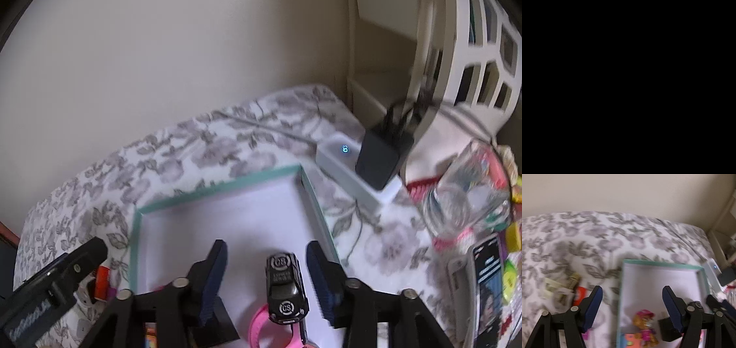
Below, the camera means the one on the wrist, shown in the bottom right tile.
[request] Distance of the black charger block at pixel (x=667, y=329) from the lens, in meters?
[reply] 0.156
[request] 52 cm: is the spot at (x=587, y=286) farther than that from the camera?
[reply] no
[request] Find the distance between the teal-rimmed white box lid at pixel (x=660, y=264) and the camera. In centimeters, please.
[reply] 24.9
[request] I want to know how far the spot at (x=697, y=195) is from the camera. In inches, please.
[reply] 12.0
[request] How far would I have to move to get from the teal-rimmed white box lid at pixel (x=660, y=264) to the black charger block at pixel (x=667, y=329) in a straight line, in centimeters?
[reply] 14.8
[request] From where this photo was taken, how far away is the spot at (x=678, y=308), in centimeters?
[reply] 7.5
